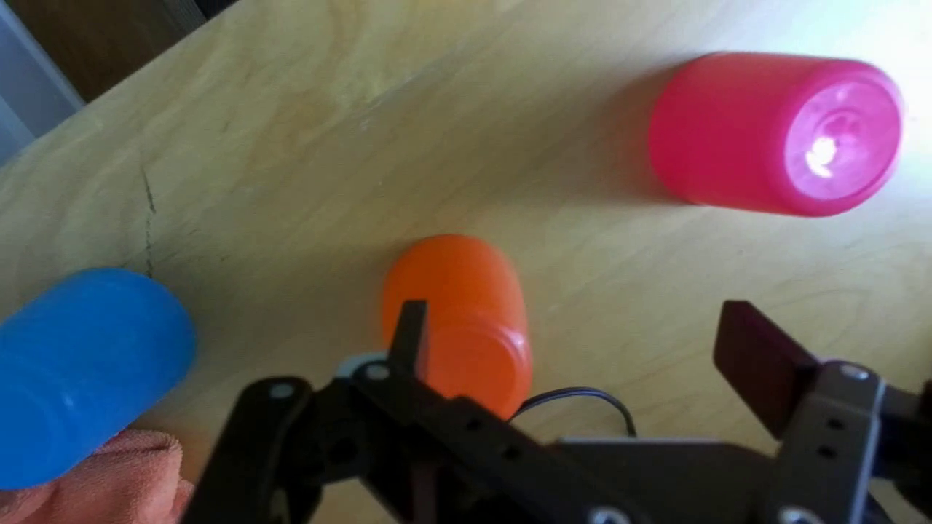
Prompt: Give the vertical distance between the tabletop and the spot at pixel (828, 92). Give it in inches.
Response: ~3.4 inches.

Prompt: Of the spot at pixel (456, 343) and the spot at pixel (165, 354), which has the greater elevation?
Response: The spot at pixel (456, 343).

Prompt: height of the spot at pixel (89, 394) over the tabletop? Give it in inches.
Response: ~2.9 inches.

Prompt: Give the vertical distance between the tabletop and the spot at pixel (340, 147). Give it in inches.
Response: ~0.0 inches.

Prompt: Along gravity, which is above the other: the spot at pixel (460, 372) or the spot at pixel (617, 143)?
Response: The spot at pixel (460, 372).

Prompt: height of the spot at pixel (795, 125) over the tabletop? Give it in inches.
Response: ~3.4 inches.

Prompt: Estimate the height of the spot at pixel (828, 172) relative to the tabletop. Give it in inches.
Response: ~3.4 inches.

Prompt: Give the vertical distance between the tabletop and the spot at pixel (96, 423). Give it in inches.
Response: ~2.9 inches.

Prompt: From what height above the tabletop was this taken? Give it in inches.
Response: ~10.6 inches.

